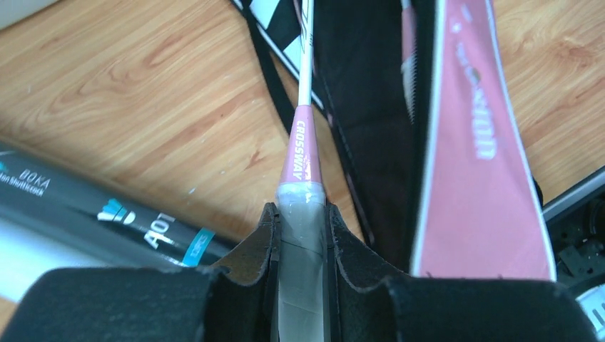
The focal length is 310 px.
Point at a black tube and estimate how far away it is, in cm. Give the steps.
Location: (53, 203)
Edges: (92, 255), (117, 195)
Apparent size = sqrt((117 - 92)^2 + (255 - 195)^2) = 65 px
Physical size ≈ 5.7 cm
Distance from the camera = focal length * physical size / apparent size = 310 * 5.7 / 65 = 27.2 cm
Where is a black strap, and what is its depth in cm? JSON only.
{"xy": [282, 103], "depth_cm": 32.6}
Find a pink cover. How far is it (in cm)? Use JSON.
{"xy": [301, 167], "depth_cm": 13.3}
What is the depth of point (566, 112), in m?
0.320
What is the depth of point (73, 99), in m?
0.337
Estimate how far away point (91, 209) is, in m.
0.264
